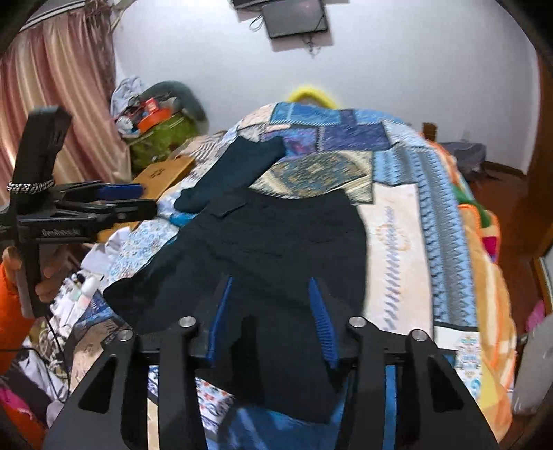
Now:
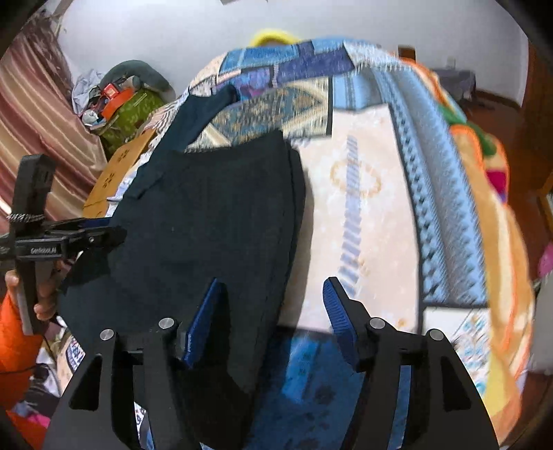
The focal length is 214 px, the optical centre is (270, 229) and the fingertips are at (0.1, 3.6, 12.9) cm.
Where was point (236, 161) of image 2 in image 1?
[308, 209]
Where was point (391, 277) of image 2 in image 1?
[414, 304]
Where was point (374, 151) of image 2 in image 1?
[404, 219]
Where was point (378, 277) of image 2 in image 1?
[407, 303]
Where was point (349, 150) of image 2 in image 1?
[388, 217]
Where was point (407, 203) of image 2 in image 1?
[425, 257]
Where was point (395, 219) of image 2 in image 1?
[417, 267]
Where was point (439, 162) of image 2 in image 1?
[448, 231]
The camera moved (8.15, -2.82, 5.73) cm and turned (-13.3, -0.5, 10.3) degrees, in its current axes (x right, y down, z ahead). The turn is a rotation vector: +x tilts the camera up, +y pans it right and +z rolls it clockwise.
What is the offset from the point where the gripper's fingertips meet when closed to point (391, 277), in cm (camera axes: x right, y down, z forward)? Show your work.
In image 1: (414, 304)
Lens distortion: too large to triangulate
Depth ≈ 14.0 cm
Right of the camera ≈ 9.1 cm
Down from the camera ≈ 3.6 cm
Offset = (right, down, depth) - fingertips = (9.1, 3.6, 14.0) - (0.1, 3.6, 12.9) = (9.0, 0.0, 1.1) cm
Between the fingers? no
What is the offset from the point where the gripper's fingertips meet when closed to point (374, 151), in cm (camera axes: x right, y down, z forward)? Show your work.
In image 1: (404, 219)
Lens distortion: too large to triangulate
Depth ≈ 22.3 cm
Right of the camera ≈ 12.5 cm
Down from the camera ≈ -9.4 cm
Offset = (right, down, depth) - fingertips = (12.5, -9.4, 22.3) - (0.1, 3.6, 12.9) = (12.4, -13.0, 9.4) cm
Between the fingers? no
